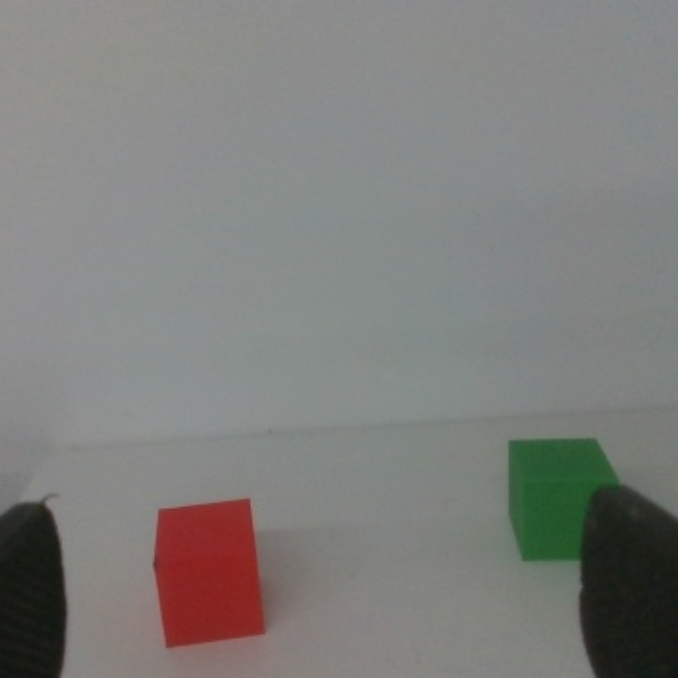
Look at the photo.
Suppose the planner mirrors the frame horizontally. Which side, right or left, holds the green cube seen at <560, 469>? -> Left
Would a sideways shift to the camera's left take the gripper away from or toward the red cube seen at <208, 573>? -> Toward
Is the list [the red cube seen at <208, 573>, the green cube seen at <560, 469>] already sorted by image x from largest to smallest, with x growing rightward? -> No
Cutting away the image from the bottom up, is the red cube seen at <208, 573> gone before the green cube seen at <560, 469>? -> Yes
